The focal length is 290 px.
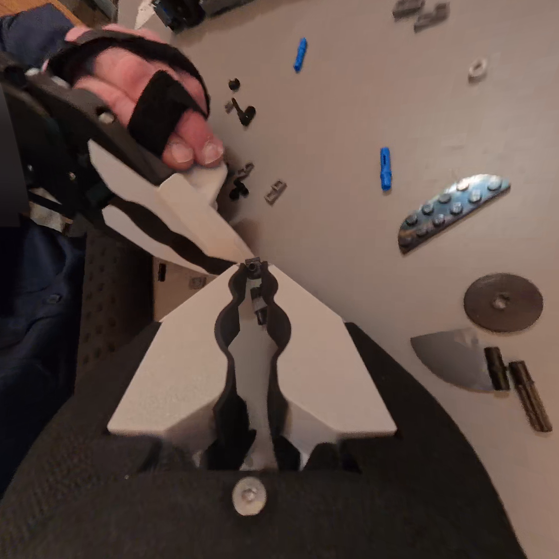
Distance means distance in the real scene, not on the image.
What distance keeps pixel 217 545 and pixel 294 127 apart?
23.3 centimetres

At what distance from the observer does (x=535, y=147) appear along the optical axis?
0.450 ft

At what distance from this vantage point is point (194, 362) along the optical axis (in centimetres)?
7.7

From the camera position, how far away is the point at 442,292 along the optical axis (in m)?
0.139

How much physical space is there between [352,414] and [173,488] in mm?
41

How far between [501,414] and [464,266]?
6.1 centimetres

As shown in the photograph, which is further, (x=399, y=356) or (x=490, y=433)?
(x=399, y=356)

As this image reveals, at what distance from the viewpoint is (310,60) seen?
0.228 meters

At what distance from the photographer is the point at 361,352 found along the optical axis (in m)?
0.085

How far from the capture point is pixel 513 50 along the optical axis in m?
0.153

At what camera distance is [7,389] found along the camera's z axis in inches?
8.75

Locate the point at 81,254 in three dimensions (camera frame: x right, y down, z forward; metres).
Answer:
(-0.230, -0.029, 0.319)

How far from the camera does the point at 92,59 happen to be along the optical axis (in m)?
0.155

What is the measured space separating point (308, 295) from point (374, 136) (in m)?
0.122

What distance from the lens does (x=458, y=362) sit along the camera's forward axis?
0.126m

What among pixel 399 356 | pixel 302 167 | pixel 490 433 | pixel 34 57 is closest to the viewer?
pixel 490 433

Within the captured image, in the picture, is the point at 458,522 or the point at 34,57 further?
the point at 34,57

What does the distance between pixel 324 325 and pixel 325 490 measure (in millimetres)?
50

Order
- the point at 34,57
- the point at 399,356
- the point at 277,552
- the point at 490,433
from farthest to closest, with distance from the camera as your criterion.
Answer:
the point at 34,57 > the point at 399,356 > the point at 490,433 > the point at 277,552

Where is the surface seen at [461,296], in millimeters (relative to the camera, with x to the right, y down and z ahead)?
(78, 8, 135)

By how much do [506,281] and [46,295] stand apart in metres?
0.358

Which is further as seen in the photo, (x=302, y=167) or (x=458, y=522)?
(x=302, y=167)

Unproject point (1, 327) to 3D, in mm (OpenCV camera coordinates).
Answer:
(-270, 46, 257)
